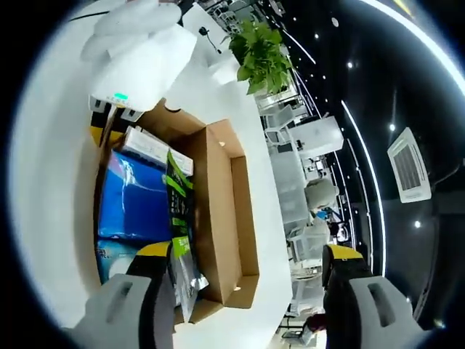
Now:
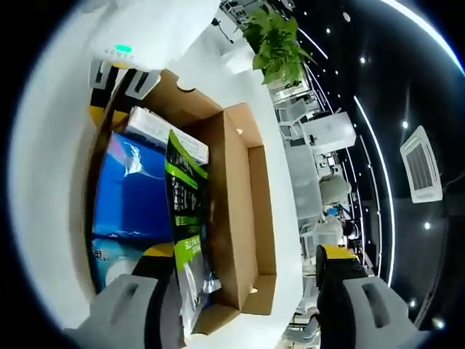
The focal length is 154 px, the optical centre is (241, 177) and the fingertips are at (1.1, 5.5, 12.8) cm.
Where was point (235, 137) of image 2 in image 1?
[218, 149]
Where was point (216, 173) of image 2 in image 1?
[199, 183]
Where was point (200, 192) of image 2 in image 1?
[187, 200]
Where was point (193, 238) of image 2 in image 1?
[184, 238]
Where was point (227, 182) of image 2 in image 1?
[208, 191]
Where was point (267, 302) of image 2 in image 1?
[249, 298]
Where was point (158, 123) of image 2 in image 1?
[150, 142]
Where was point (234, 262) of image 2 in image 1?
[216, 262]
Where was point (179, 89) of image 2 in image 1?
[167, 109]
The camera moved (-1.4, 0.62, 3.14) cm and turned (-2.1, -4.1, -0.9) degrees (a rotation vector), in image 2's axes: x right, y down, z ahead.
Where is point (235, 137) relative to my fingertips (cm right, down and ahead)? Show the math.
Same point in image 1: (218, 149)
Lens distortion: small
Corrected for the turn = (218, 149) rotated by (2.1, 4.1, 0.9) degrees = (230, 143)
Disparity in y = 143 - 137 = 6 px, too small to triangulate
Depth ≈ 27.0 cm
Right of the camera ≈ -1.0 cm
Down from the camera ≈ -7.2 cm
Offset = (right, down, depth) - fingertips = (-1.0, -7.2, 27.0) - (1.1, 5.5, 12.8) = (-2.1, -12.7, 14.2) cm
Would the fingertips close on that exact spot? no
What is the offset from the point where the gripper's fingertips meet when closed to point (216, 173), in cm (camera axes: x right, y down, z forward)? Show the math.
Same point in image 1: (199, 183)
Lens distortion: small
Corrected for the turn = (199, 183) rotated by (2.1, 4.1, 0.9) degrees = (211, 177)
Disparity in x = 211 - 216 = -5 px, too small to triangulate
Depth ≈ 20.5 cm
Right of the camera = (x - centre x) * depth / focal length = (216 - 241) * 20.5 / 154 = -3.3 cm
Down from the camera = (y - centre y) * depth / focal length = (173 - 177) * 20.5 / 154 = -0.5 cm
Offset = (right, down, depth) - fingertips = (-3.3, -0.5, 20.5) - (1.1, 5.5, 12.8) = (-4.4, -6.0, 7.7) cm
Would the fingertips close on that exact spot? no
